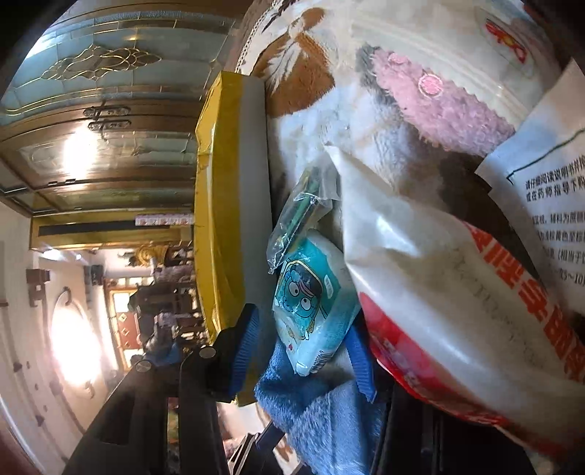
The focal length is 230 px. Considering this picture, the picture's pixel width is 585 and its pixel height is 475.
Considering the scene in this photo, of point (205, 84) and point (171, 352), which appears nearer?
point (205, 84)

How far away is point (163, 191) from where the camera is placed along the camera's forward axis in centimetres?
183.9

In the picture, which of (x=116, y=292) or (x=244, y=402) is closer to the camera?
(x=244, y=402)

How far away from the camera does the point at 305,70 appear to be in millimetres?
100

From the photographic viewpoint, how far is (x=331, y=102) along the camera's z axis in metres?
0.095

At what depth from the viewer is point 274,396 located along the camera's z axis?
0.109 m

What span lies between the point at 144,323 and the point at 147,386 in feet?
11.240

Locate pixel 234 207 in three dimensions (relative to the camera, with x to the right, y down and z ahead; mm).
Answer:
(-39, -27, 136)

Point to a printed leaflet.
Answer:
[548,205]

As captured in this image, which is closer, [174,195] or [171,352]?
[174,195]

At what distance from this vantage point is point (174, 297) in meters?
2.809

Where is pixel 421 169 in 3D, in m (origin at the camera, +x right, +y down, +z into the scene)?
(0.039, -0.025, 0.060)

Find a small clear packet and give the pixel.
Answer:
[304,205]

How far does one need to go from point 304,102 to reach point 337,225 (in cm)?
7.7

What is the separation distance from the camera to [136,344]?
3.162 meters

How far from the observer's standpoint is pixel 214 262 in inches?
4.98

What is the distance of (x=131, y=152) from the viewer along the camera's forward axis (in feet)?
3.530

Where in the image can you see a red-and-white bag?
[439, 292]

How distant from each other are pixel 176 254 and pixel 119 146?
2.562 meters

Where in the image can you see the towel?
(322,420)

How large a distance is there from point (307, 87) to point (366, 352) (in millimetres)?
136
